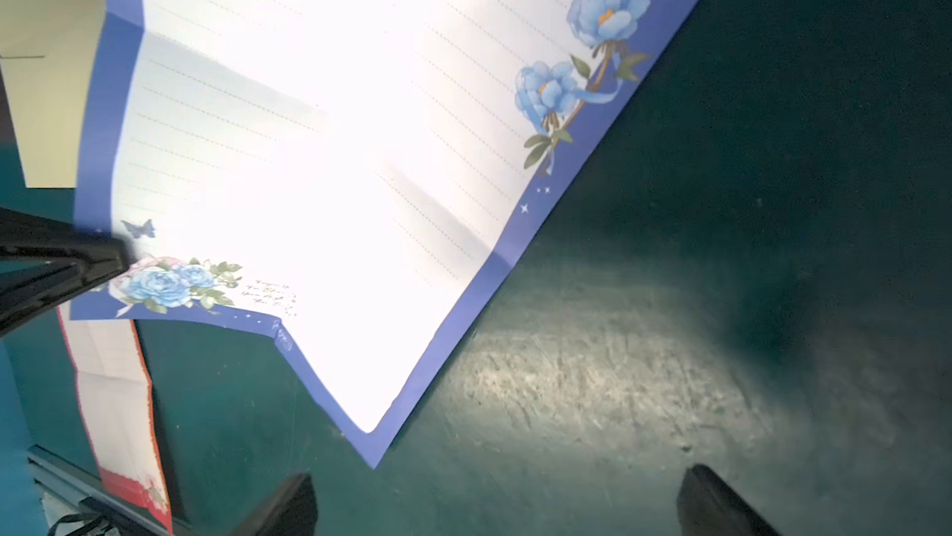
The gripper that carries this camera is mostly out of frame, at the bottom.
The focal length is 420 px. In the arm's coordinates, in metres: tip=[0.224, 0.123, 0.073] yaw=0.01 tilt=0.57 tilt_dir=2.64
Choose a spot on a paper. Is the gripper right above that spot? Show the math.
Paper: at (35, 6)
Where the gripper would land: (573, 378)
Error right in the image ~ -0.395 m
Error up in the image ~ 0.174 m
Image right, in the arm's axes = (cos(yaw), sin(yaw)) = (cos(0.01), sin(0.01)) = (1.000, 0.010)
Image up, in the arm's axes = (-sin(yaw), cos(yaw)) = (-0.010, 1.000)
Move = error right * image right + error up * image up = -0.395 * (1.000, 0.010) + 0.174 * (-0.010, 1.000) = (-0.397, 0.170) m
Target = tip + move = (0.224, 0.123) + (-0.397, 0.170) = (-0.173, 0.293) m
Distance to move = sqrt((-0.397)**2 + 0.170**2) = 0.432 m
Lined up (within 0.02 m)? 0.432 >= 0.02, so no
